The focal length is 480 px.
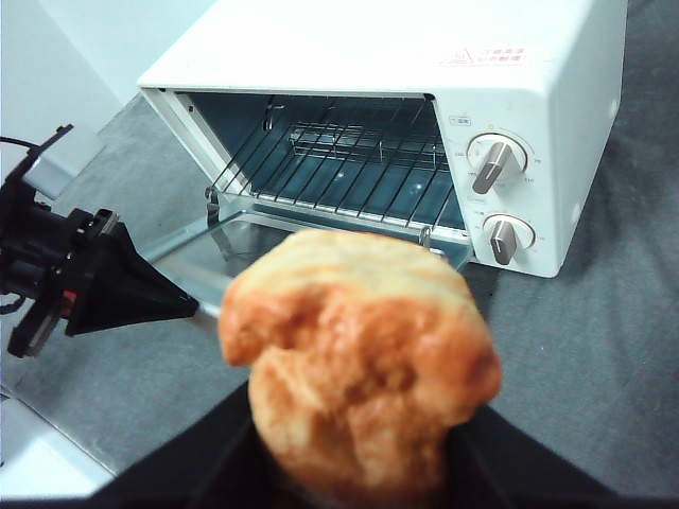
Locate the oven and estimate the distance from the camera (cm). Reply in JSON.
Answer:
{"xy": [529, 105], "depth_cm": 25.3}

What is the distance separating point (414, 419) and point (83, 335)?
1.908 ft

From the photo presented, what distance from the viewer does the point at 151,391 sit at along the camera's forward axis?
475mm

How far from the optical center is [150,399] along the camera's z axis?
0.47 metres

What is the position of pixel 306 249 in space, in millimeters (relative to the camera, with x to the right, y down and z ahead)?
(-8, -1, 93)

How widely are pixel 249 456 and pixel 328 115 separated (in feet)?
1.83

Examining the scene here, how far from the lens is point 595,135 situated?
0.38m

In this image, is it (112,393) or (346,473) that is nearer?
(346,473)

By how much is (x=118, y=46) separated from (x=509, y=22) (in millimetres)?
1250

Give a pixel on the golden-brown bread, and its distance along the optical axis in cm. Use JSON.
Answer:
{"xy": [361, 360], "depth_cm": 7.5}

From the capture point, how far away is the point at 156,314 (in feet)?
1.32

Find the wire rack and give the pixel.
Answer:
[340, 159]

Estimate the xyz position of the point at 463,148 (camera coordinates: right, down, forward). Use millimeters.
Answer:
(72, -65, 301)

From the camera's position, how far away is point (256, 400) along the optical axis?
83mm

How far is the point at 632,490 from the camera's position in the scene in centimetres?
29.6

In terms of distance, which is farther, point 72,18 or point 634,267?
point 72,18

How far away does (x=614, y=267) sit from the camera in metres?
0.39

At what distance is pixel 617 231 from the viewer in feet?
1.33

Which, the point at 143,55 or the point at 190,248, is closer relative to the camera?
the point at 190,248
